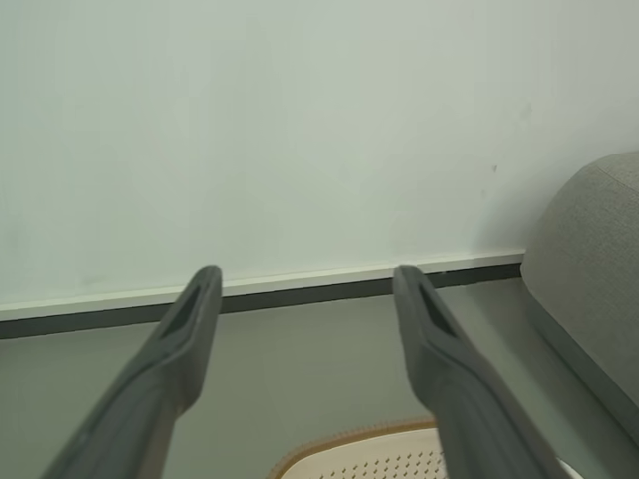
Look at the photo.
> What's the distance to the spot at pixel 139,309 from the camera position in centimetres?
Around 70.1 centimetres.
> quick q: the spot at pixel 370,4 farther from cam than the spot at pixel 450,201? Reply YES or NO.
NO.
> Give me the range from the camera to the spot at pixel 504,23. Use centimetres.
Around 61.8 centimetres.
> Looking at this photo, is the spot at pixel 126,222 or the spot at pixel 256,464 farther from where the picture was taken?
The spot at pixel 126,222.
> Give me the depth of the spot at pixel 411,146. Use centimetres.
Around 68.0 centimetres.
